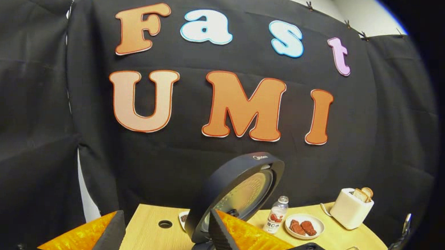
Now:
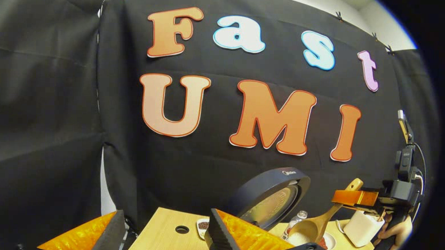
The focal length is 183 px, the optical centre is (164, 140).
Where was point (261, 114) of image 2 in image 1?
[231, 103]
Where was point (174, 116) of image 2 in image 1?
[146, 112]
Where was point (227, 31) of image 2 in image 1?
[194, 25]
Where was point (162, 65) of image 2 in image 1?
[130, 62]
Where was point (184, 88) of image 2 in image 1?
[153, 83]
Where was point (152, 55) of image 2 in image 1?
[120, 53]
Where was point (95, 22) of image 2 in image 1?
[63, 24]
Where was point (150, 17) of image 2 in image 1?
[118, 15]
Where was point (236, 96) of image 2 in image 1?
[205, 88]
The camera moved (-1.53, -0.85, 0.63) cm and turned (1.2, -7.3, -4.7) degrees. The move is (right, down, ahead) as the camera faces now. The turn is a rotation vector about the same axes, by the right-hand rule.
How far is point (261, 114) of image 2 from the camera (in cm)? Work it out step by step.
In image 1: (231, 103)
Lens distortion: too large to triangulate
Depth ≈ 68.2 cm
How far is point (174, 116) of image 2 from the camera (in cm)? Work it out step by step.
In image 1: (146, 112)
Lens distortion: small
Corrected for the turn = (146, 112) rotated by (-1.2, 7.3, 4.7) degrees = (172, 116)
Parallax in x = 172 - 174 = -2 px, too small to triangulate
Depth ≈ 83.1 cm
